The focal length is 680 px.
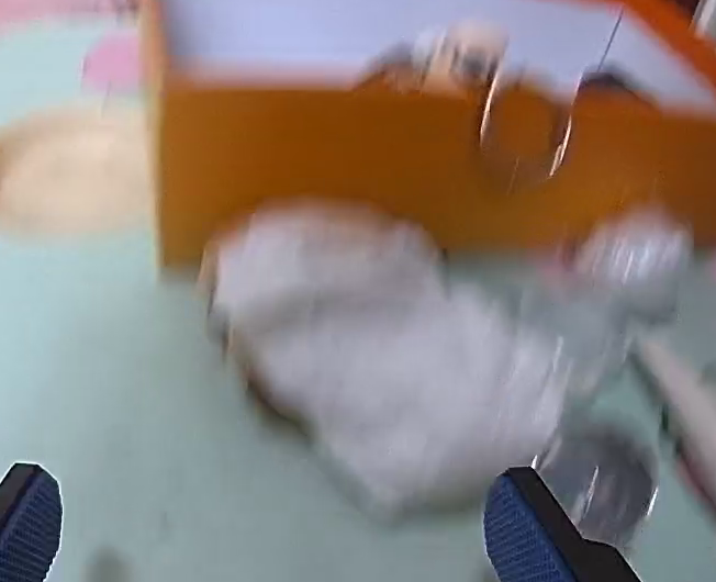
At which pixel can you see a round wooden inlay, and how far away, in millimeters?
(64,168), 234 millimeters

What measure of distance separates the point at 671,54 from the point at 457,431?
0.782ft

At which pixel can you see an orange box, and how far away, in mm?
(447,144), 181 mm

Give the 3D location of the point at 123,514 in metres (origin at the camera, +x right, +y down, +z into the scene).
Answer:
(-0.052, 0.051, 0.142)

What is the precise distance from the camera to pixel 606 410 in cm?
19.5

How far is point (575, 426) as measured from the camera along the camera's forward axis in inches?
7.15

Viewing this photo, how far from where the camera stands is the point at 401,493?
149 millimetres

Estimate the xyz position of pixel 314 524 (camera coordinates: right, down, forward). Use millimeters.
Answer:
(-9, 54, 151)

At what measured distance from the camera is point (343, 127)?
16.7 cm

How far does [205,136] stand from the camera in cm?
15.8

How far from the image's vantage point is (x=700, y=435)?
0.180 m

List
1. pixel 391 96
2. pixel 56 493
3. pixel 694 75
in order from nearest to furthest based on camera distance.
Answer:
1. pixel 56 493
2. pixel 391 96
3. pixel 694 75

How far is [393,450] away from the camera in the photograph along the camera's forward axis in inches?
5.79

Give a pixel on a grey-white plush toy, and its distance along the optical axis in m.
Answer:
(382,355), 0.147 m

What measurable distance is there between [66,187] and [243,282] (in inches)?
4.69

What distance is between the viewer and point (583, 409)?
19.3 centimetres

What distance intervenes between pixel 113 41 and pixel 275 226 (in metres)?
0.183

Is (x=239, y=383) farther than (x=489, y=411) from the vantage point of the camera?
Yes

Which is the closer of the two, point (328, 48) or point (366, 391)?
point (366, 391)

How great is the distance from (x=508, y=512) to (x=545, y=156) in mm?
122
